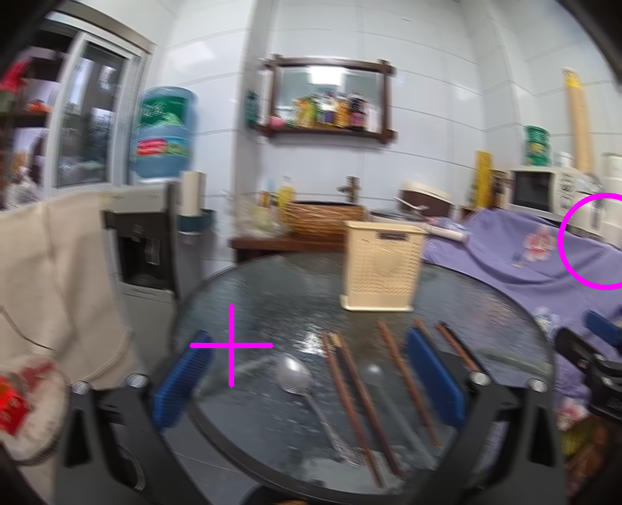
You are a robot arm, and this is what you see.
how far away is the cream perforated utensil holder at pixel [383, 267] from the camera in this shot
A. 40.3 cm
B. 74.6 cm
A. 40.3 cm
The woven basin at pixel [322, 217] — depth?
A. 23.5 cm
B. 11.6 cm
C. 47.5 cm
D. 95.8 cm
D. 95.8 cm
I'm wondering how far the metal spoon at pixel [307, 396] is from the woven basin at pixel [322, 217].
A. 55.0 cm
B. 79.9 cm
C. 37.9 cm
B. 79.9 cm
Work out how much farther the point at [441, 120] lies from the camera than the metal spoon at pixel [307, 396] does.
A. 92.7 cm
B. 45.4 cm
A. 92.7 cm
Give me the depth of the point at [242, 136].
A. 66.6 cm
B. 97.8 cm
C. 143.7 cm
B. 97.8 cm
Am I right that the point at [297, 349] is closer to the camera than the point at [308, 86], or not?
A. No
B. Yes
B. Yes
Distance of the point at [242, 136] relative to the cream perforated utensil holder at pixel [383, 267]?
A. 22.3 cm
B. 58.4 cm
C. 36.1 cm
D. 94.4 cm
D. 94.4 cm
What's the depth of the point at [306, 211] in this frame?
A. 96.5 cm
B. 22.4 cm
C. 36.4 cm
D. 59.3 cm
A. 96.5 cm
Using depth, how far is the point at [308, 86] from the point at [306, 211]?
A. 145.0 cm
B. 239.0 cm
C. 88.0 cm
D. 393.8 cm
C. 88.0 cm
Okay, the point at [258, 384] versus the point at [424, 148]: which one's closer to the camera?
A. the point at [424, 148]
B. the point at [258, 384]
B. the point at [258, 384]
